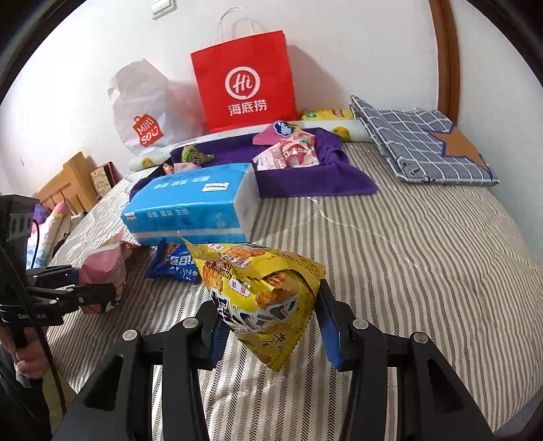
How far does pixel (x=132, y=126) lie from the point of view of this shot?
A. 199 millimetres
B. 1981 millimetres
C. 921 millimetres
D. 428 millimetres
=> D
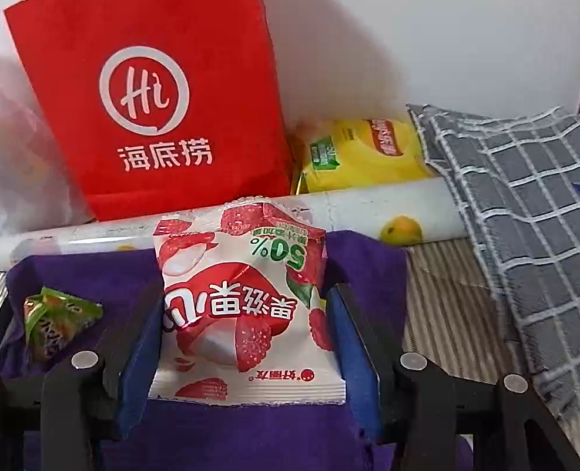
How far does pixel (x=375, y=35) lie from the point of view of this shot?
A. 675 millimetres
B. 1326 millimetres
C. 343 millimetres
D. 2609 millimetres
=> C
